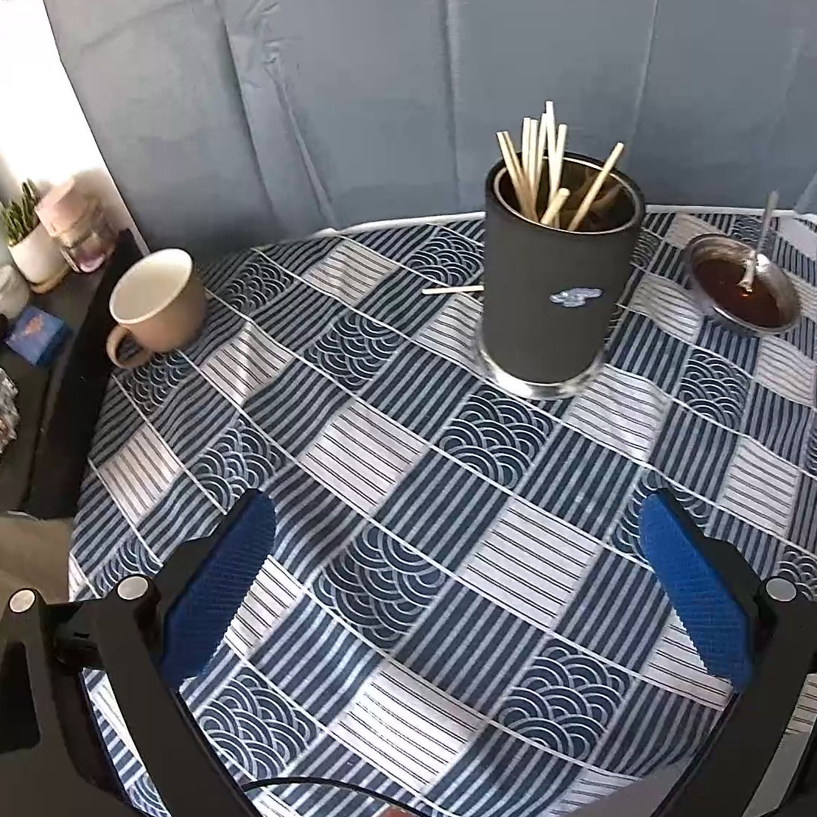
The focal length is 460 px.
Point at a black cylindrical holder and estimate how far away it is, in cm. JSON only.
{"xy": [552, 283], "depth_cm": 27.4}
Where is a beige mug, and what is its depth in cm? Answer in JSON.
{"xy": [146, 303], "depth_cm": 37.4}
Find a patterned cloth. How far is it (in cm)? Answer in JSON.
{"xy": [457, 633], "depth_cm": 26.3}
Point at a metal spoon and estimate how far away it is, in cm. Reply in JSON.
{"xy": [773, 200], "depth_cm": 43.6}
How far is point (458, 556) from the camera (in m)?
0.295
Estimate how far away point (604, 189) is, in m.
0.297
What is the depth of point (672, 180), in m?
0.485
